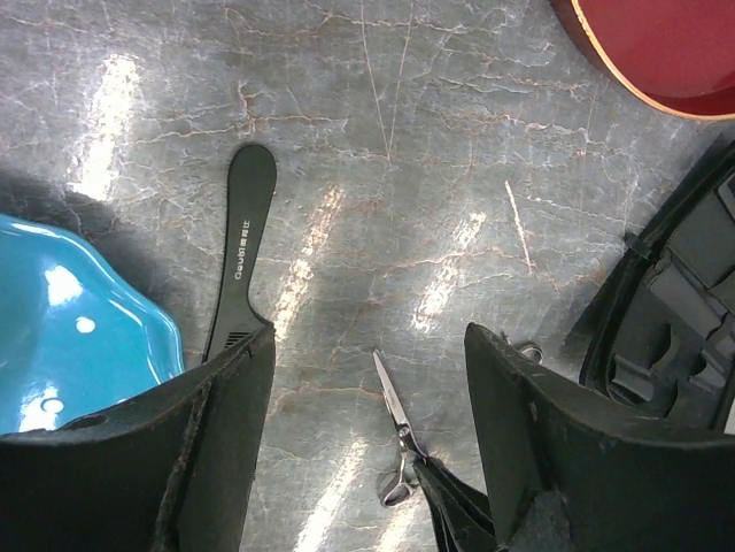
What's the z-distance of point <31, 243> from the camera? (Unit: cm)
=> 17.2 cm
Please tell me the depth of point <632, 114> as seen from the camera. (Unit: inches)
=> 10.6 in
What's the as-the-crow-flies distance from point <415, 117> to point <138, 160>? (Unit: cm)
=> 12.8 cm
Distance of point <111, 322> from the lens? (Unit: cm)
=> 20.1 cm
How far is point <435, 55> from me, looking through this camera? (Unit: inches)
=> 8.4 in
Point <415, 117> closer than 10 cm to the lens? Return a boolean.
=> False
